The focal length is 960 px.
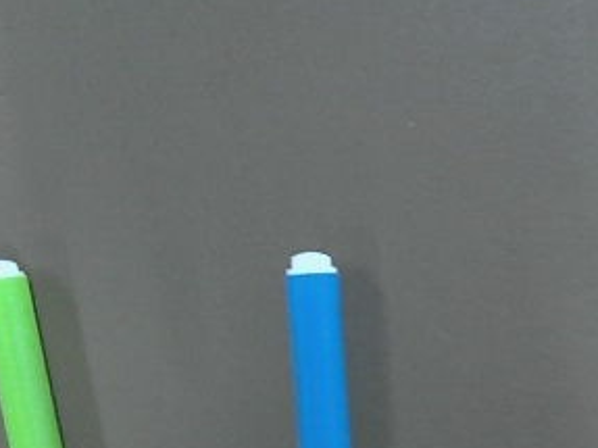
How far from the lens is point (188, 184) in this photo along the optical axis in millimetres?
286

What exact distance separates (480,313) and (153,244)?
0.097 m

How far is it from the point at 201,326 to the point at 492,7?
12.3 centimetres

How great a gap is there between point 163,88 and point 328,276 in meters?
0.078

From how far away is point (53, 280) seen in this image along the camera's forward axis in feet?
0.967

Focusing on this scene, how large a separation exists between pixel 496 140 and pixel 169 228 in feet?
0.321

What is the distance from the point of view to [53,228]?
29.6cm

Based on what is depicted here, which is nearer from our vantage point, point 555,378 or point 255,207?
point 555,378

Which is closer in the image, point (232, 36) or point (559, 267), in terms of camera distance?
point (559, 267)

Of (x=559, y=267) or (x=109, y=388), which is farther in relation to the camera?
(x=109, y=388)

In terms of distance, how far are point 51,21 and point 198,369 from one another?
4.48 inches

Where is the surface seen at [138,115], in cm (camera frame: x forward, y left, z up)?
(29.2, 4.6, 3.2)

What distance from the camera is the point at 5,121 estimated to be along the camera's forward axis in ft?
0.997

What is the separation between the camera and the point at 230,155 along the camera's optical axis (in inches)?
11.17

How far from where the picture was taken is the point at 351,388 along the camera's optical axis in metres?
0.268

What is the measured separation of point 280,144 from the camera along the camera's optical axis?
0.280 m

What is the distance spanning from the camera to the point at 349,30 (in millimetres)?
278

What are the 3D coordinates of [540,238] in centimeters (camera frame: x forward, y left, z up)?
(25.8, -6.6, -0.4)

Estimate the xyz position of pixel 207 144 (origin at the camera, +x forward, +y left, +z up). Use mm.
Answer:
(286, 26, 23)

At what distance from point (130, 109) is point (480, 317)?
4.71 inches

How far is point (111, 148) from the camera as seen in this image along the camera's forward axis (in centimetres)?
29.3
